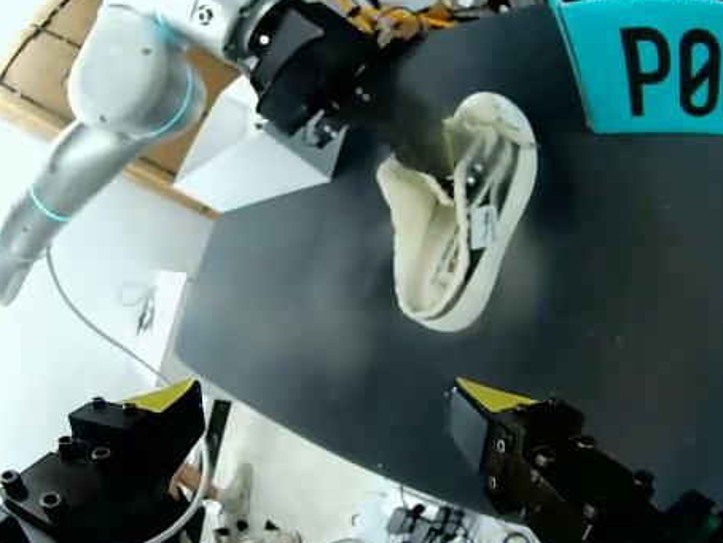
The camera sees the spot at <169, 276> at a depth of 1.234 meters.
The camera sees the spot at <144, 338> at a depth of 1.219 meters.
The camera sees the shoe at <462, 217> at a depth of 0.249 meters.
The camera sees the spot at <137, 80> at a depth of 0.187 meters.
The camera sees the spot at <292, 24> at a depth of 0.175 meters.
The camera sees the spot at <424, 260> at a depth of 0.314 meters.
